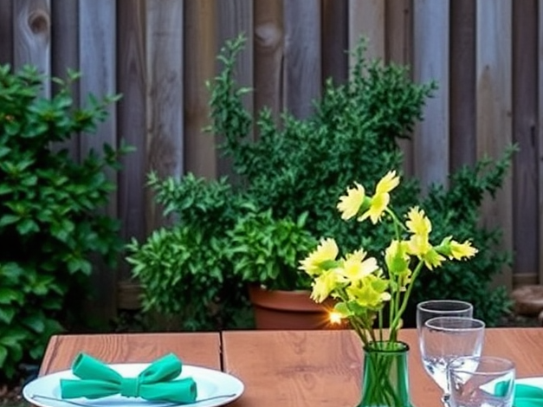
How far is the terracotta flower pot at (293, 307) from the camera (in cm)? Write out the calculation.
Edges: (252, 308), (326, 309)
True size: about 21.6 cm
Apparent size = sqrt((326 - 252)^2 + (309 - 308)^2) = 74 px
Focal length: about 1530 px
Distance from the camera = focal length * true size / apparent size = 1530 * 21.6 / 74 = 446.6 cm
